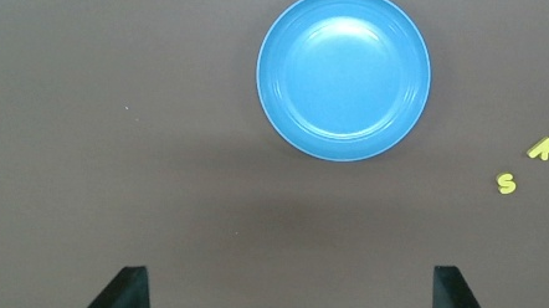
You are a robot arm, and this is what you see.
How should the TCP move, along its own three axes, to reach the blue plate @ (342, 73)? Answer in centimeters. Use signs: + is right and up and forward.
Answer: [3.2, 5.1, 40.6]
